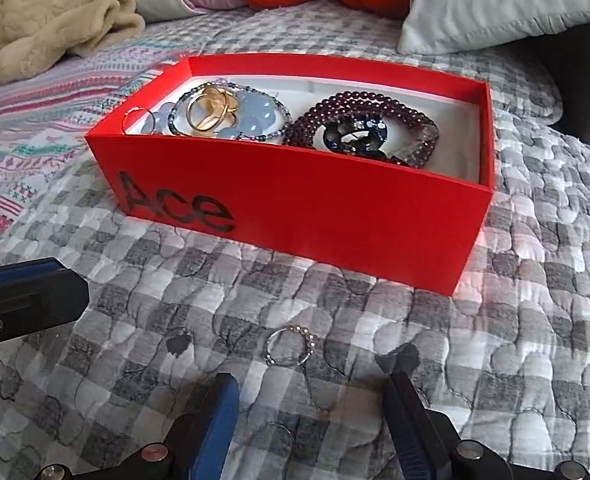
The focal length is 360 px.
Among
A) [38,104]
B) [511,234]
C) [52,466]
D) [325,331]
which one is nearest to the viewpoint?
[52,466]

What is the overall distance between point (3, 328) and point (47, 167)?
31.3 centimetres

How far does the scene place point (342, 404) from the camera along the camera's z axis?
0.115 meters

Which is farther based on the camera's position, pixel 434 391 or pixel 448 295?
pixel 448 295

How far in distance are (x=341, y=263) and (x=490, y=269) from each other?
0.069 metres

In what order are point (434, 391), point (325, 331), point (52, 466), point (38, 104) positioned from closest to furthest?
point (52, 466)
point (434, 391)
point (325, 331)
point (38, 104)

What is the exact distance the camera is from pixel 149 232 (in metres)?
0.186

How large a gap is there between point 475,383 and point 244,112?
160 mm

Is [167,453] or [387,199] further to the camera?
[387,199]

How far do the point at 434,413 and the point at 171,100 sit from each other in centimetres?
20.8

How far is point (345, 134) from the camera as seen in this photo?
13.2cm

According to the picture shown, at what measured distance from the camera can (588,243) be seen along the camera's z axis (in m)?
0.153

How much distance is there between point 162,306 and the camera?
15.1 centimetres

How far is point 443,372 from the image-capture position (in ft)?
0.388

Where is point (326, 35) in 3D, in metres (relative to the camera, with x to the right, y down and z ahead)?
(0.038, -0.280, 0.436)

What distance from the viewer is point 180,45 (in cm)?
57.1

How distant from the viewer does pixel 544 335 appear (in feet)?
0.398

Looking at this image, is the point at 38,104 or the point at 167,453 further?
the point at 38,104

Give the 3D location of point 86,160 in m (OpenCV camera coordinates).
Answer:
(-0.166, -0.069, 0.252)

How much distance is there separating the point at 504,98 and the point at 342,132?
10.80 inches

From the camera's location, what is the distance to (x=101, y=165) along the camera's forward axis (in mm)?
170

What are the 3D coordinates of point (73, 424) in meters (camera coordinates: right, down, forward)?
(-0.092, 0.071, 0.113)

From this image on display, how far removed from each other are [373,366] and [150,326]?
3.69 inches
